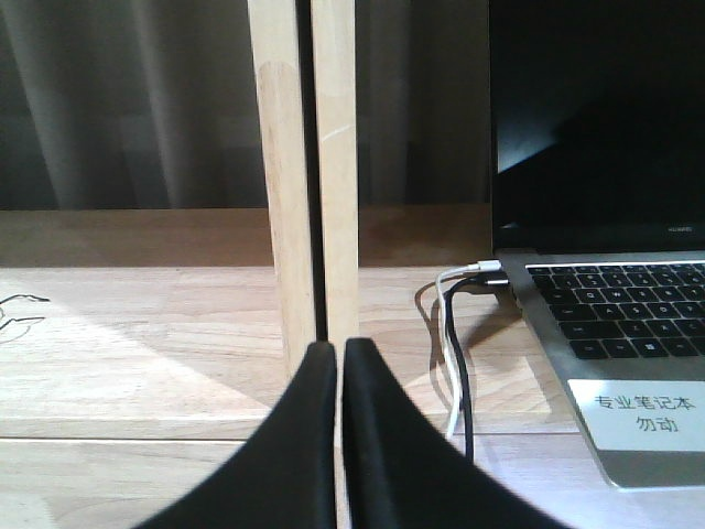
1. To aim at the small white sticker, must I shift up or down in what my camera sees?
Down.
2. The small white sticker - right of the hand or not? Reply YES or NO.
YES.
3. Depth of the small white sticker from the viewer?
30.4 cm.
